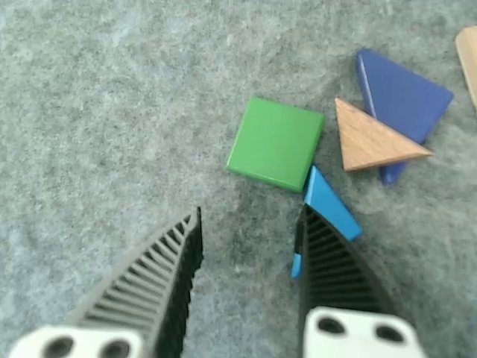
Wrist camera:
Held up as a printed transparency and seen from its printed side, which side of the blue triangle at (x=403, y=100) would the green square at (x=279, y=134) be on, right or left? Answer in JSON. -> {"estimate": "left"}
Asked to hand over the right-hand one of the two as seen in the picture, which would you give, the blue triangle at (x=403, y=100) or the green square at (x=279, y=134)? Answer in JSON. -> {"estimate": "the blue triangle"}
